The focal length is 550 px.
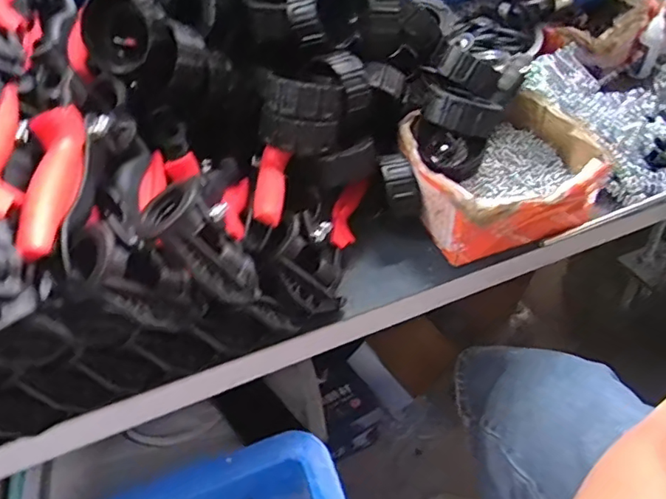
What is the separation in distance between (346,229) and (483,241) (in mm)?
119

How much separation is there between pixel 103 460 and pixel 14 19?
0.552 meters

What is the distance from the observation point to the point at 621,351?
106.9 cm

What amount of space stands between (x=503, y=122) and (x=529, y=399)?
0.896 feet

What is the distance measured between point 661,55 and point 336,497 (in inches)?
25.69

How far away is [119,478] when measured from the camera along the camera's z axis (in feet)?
2.440

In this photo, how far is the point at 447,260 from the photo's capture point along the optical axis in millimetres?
500

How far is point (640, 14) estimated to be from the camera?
2.118 ft

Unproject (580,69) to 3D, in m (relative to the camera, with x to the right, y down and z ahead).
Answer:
(0.277, -0.201, 0.616)

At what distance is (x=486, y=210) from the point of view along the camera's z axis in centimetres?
44.1

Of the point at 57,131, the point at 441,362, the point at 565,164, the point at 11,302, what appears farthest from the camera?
the point at 441,362

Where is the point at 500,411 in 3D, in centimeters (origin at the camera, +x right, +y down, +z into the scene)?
(16.0, 15.5, 52.5)

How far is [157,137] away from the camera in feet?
1.620

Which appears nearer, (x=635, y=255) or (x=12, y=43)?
(x=12, y=43)

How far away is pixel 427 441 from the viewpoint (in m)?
0.986

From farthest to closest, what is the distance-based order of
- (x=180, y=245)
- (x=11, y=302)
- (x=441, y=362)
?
(x=441, y=362) > (x=180, y=245) > (x=11, y=302)

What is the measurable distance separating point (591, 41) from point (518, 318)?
20.89 inches

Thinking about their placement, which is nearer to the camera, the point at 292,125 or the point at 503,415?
the point at 292,125

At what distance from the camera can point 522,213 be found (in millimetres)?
448

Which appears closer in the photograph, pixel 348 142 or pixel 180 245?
pixel 180 245

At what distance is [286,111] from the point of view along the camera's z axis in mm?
449

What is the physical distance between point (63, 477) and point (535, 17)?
80.5 centimetres

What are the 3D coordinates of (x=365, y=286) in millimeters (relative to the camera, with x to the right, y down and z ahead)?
(29, 33, 484)
